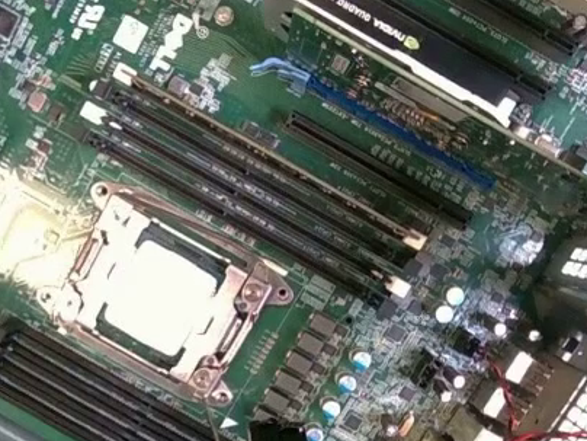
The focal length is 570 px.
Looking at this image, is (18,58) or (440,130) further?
(18,58)

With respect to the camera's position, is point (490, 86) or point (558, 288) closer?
point (490, 86)

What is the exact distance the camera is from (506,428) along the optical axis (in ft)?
0.827

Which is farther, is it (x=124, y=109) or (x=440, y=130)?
(x=124, y=109)

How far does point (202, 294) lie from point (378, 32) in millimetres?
129

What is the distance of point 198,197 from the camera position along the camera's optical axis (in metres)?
0.253

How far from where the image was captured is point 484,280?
0.874ft

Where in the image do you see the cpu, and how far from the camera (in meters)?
(160,293), 0.250 meters

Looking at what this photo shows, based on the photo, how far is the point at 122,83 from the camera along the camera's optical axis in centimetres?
24.7

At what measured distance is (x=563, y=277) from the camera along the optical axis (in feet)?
0.822

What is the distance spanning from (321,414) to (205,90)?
15.7 centimetres

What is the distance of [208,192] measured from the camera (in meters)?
0.255

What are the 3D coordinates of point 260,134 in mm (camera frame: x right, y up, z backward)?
(-15, 38, -257)

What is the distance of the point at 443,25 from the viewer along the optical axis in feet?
0.820

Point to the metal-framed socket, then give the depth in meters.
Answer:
[244,303], 0.256 meters

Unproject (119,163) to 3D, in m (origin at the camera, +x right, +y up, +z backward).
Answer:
(-0.078, 0.025, -0.253)

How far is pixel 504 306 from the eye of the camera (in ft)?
0.878

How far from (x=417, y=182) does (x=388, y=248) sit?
0.100 ft

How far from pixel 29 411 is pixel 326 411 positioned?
13.9cm
